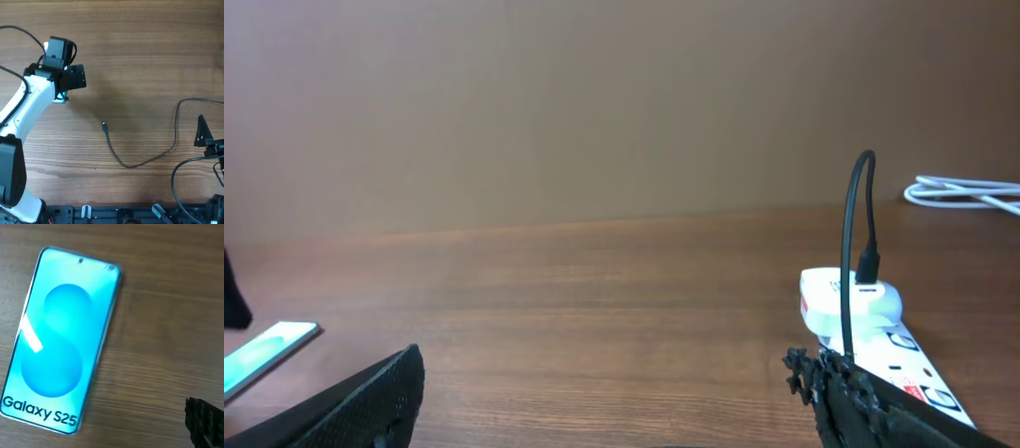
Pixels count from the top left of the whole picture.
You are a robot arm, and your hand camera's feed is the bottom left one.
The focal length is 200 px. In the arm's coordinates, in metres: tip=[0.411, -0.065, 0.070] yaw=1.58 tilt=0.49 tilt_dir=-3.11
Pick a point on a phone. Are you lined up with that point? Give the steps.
Phone: pixel (62, 336)
Going straight down, the gripper lands at: (96, 379)
Error right in the picture ≈ -0.029 m
Error up in the picture ≈ 0.036 m
Picture right, in the arm's axes = (cos(yaw), sin(yaw)) = (cos(1.58), sin(1.58)) = (-0.009, 1.000)
Picture up, in the arm's axes = (-sin(yaw), cos(yaw)) = (-1.000, -0.009)
Move = error right × picture right + error up × picture up = -0.029 × (-0.009, 1.000) + 0.036 × (-1.000, -0.009) = (-0.036, -0.029) m
Target = tip + move = (0.411, -0.065) + (-0.036, -0.029) = (0.375, -0.094) m
Length of the move = √((-0.036)² + (-0.029)²) = 0.046 m
Lined up (within 0.02 m)? 0.046 ≥ 0.02, so no
